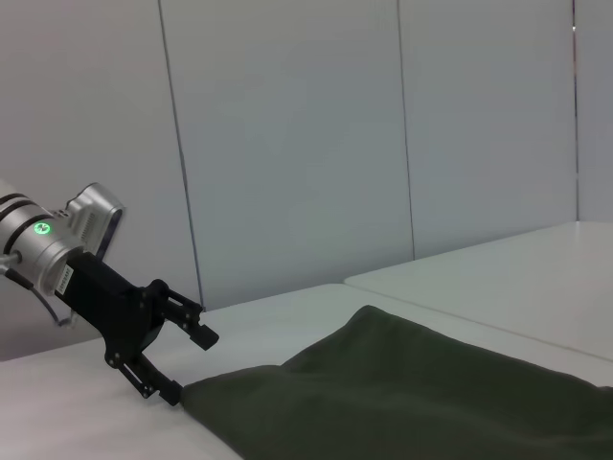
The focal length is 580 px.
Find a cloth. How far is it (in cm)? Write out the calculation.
Pixel: (390, 388)
Edges: (194, 383), (588, 383)
Apparent span = 588 − 194 = 394 px
True span ≈ 34.3 cm
Distance from the camera = focal length × true span ÷ apparent span = 580 × 34.3 ÷ 394 = 50.5 cm
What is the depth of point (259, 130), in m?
0.899
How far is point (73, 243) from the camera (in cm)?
55.9
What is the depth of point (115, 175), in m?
0.820
